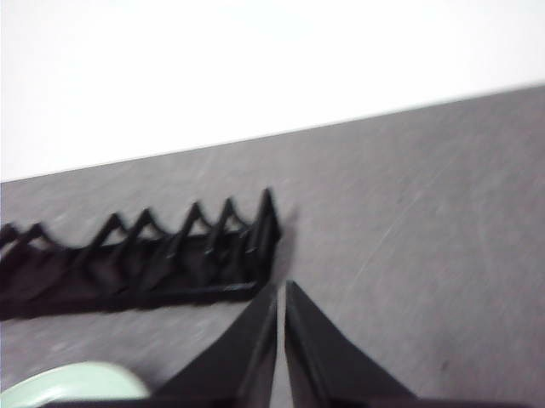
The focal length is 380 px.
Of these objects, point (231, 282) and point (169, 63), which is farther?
point (169, 63)

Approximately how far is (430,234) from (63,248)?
51.2 cm

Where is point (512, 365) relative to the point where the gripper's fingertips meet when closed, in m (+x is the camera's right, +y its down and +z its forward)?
(0.193, 0.107, 0.198)

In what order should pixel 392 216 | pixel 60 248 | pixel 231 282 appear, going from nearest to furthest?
pixel 231 282
pixel 392 216
pixel 60 248

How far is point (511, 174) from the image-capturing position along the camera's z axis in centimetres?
52.8

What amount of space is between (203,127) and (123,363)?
1.707 ft

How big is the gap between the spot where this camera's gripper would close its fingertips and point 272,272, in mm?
354

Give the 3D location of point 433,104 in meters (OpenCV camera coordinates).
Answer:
(0.295, -0.189, 0.737)

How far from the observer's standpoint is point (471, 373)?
0.323 m

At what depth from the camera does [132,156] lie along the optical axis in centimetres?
86.7

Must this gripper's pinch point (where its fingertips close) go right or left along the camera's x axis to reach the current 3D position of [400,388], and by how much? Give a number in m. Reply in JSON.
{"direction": "right", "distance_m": 0.021}

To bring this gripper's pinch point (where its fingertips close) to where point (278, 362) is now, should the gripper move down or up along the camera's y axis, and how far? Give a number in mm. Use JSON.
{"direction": "down", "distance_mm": 124}

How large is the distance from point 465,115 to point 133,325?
0.636 metres

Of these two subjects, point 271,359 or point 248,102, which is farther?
point 248,102

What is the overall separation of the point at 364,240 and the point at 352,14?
409 millimetres

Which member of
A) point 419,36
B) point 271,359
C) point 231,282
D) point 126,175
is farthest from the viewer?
point 126,175

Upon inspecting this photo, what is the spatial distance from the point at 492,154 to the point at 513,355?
1.124 ft

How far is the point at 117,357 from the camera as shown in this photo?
41.8 centimetres

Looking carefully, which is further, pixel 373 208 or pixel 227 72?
pixel 227 72

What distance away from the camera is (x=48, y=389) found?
36.6 centimetres

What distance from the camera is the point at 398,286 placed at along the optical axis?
1.362ft

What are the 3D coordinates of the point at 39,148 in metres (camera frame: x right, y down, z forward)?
(-0.544, -0.124, 0.876)

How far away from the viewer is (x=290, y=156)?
0.709 metres

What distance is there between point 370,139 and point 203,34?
0.357 meters

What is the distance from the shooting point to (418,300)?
0.394m

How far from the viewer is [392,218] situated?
50.8cm

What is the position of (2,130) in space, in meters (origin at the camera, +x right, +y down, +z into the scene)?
(-0.614, -0.161, 0.855)
